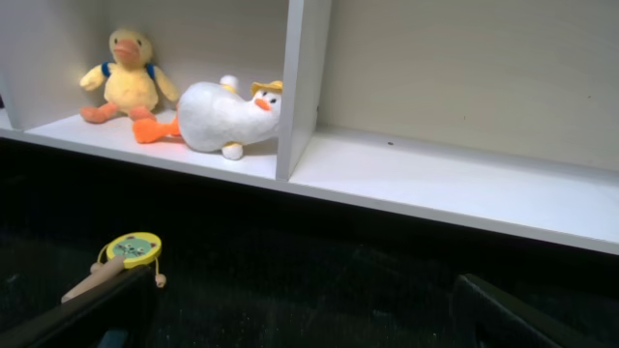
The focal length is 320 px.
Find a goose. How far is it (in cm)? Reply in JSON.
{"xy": [227, 115], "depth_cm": 33.2}
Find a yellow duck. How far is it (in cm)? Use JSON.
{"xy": [122, 72], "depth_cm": 42.7}
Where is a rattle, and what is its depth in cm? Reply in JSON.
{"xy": [122, 256], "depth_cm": 29.9}
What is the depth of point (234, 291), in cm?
29.8
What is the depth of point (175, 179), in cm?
45.9
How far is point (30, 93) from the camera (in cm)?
36.6
